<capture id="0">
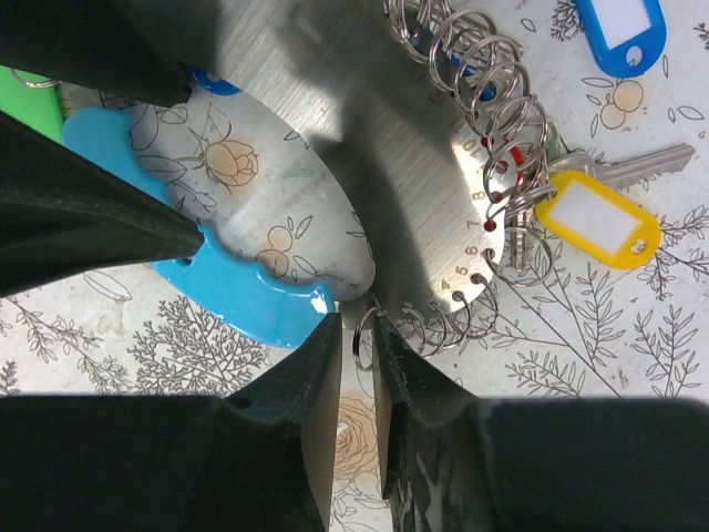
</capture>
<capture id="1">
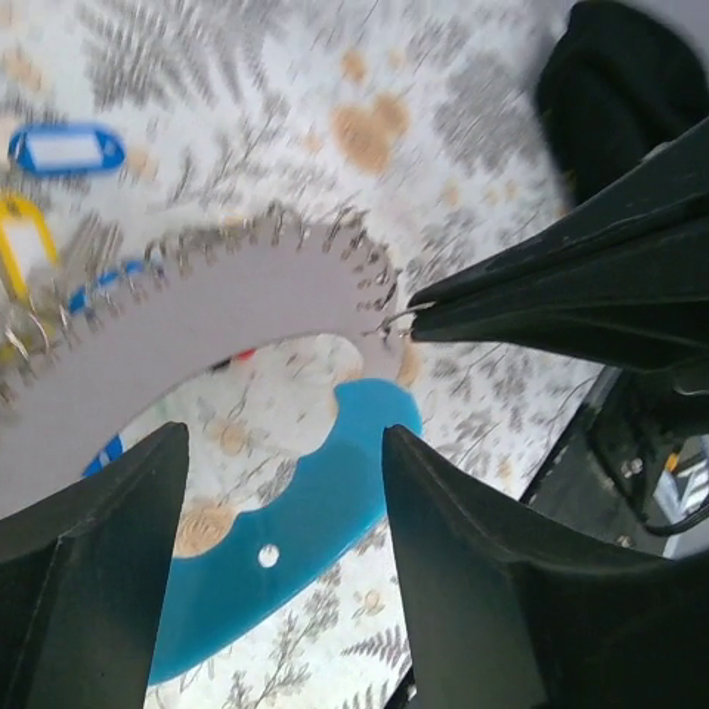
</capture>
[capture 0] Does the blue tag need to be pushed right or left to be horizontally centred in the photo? left
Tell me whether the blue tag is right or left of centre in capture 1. left
